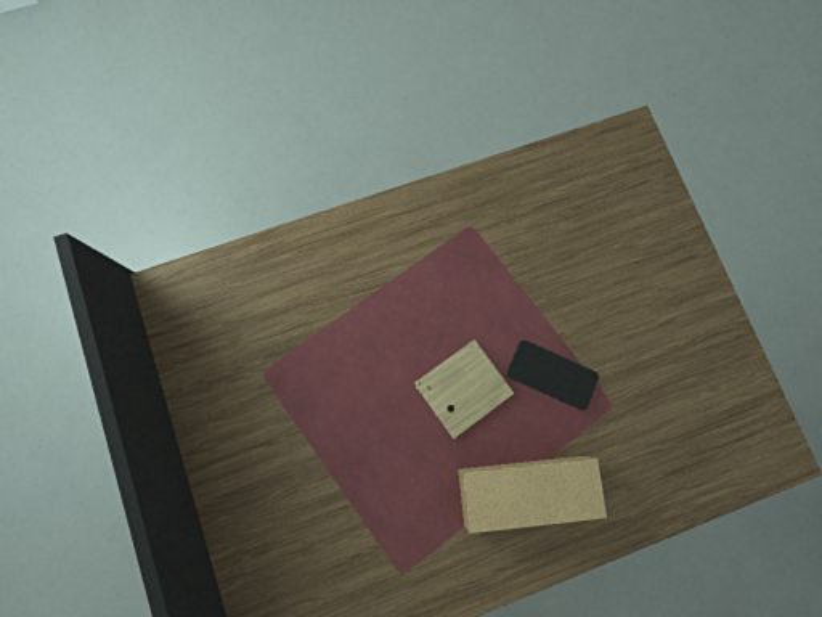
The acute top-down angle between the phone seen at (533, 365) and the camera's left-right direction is 24 deg.
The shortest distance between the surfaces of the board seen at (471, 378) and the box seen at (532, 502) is 5.3 centimeters.
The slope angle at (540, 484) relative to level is 0 deg.
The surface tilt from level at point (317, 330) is 1 deg.
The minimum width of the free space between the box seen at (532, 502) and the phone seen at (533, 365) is 8.0 centimeters.
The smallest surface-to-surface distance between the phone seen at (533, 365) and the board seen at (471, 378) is 1.0 centimeters.
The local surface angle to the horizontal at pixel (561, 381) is 0 deg.
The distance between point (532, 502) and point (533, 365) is 24.1 centimeters.
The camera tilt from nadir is 11 deg.
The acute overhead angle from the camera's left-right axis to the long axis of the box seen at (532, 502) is 6 deg.
